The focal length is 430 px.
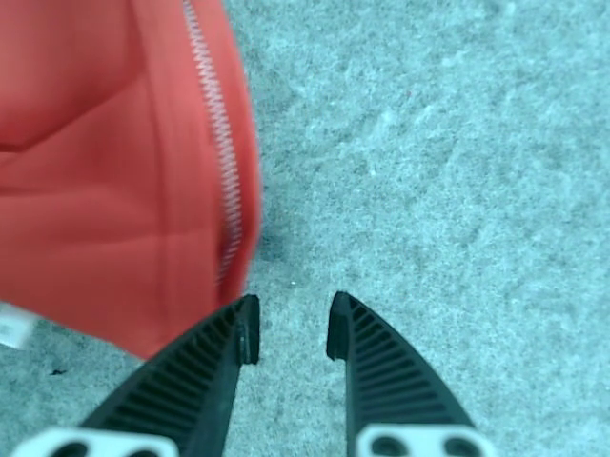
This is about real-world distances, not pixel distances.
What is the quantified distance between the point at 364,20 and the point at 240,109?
0.184ft

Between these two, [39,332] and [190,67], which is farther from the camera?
[39,332]

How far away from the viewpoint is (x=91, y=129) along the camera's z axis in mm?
134

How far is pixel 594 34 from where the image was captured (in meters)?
0.145

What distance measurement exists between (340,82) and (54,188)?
10.0 cm

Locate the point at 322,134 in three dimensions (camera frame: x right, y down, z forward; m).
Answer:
(0.009, -0.032, 0.154)

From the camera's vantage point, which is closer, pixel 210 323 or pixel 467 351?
pixel 210 323

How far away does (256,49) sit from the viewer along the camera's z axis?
0.154m

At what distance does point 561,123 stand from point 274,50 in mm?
101

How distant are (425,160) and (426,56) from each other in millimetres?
35

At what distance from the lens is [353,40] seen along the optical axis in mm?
151

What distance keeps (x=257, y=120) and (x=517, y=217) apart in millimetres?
97

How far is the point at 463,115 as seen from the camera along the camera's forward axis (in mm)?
150

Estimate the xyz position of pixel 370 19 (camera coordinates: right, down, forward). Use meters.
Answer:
(0.025, -0.071, 0.150)

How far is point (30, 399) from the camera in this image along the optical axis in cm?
17.0

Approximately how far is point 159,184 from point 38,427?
11.6cm

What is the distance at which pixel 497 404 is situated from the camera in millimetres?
158

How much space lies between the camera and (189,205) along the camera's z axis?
0.436ft

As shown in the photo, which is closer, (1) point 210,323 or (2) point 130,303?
(1) point 210,323

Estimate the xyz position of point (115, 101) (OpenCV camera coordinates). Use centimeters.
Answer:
(-5.5, -3.7, 13.2)

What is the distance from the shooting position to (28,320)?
16.7cm
